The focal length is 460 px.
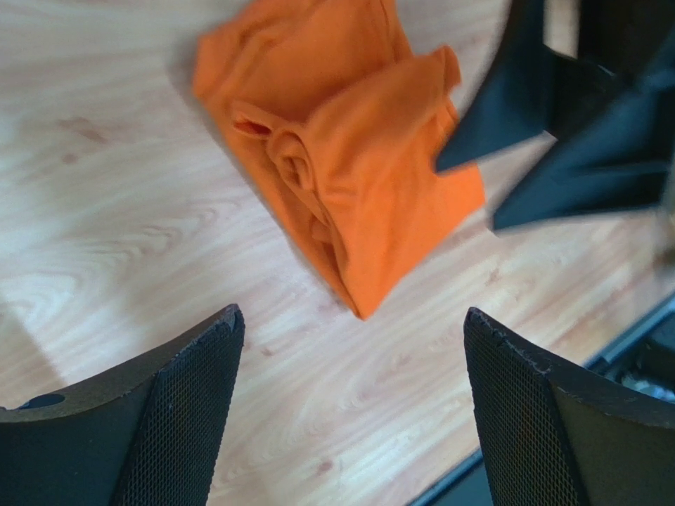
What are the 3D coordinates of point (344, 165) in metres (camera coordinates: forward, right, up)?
(0.319, 0.005, 0.061)

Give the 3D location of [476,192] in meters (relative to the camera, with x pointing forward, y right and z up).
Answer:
(0.435, 0.134, 0.058)

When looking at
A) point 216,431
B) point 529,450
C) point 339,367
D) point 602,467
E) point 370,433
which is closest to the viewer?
point 602,467

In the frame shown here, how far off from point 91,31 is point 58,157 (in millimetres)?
81

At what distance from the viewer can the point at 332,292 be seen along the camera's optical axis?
40.3 cm

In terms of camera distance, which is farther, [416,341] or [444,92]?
[416,341]

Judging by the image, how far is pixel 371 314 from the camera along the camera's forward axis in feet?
1.277

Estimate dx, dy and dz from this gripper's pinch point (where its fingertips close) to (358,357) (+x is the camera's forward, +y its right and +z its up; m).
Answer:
(0.282, 0.015, -0.078)

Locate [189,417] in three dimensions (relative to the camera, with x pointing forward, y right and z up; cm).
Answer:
(10.2, -3.3, -3.6)

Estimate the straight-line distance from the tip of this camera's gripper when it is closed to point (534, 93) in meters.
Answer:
0.184

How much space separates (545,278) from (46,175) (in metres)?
0.504

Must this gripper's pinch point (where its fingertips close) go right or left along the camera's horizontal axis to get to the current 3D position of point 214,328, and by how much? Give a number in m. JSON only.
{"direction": "left", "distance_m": 0.037}

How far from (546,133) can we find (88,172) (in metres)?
0.288

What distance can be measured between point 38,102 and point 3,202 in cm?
6.4

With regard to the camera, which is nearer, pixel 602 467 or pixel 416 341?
pixel 602 467

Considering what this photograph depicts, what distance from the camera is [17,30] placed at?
27.0cm

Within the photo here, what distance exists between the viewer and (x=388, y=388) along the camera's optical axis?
45.7cm

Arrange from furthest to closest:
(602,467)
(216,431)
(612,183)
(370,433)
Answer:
1. (370,433)
2. (612,183)
3. (216,431)
4. (602,467)

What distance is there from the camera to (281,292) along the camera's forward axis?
38.1 cm

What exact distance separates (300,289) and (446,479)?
1.039ft

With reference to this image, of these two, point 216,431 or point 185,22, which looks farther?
point 185,22

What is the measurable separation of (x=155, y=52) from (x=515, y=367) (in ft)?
1.000

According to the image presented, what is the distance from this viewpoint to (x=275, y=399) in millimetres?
398

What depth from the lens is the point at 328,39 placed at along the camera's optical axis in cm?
33.1

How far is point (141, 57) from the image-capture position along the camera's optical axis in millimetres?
302

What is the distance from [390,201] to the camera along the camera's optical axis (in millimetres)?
379

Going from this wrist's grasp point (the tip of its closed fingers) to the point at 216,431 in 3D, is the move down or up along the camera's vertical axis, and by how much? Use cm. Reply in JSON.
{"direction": "down", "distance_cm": 2.7}
